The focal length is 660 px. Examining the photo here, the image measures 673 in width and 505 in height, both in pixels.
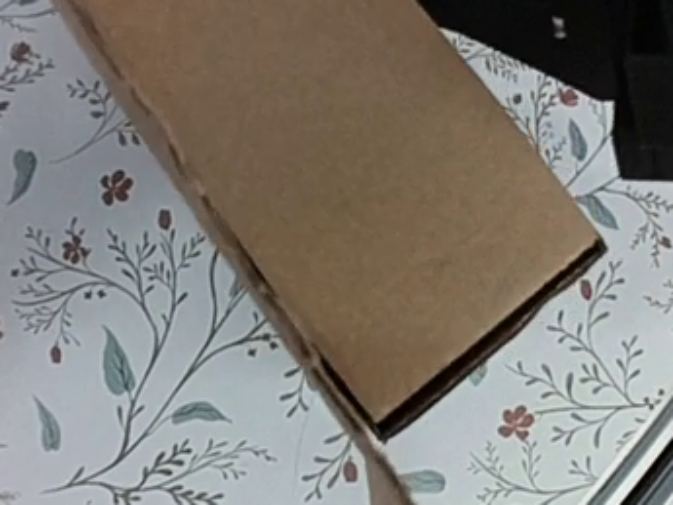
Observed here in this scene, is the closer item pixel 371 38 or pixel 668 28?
pixel 668 28

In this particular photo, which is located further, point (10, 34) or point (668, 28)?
point (10, 34)

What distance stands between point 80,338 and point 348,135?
8.63 inches

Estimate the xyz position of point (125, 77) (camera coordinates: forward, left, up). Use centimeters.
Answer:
(12.8, 4.3, 3.5)

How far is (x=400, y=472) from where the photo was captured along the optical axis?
0.306 meters

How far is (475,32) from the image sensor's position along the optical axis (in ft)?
0.519

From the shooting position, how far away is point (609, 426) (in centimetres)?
32.3

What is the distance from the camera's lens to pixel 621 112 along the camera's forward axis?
0.133 m

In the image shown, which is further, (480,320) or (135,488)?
(135,488)

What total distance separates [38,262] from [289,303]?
223 millimetres

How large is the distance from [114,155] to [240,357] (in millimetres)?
115

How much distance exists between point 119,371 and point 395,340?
0.211m

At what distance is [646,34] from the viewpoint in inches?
4.06

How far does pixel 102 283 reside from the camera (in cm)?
30.1

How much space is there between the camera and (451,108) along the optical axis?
0.127 m

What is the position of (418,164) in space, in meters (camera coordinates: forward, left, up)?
(0.125, -0.016, 0.017)

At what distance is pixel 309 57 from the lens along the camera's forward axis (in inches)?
5.03
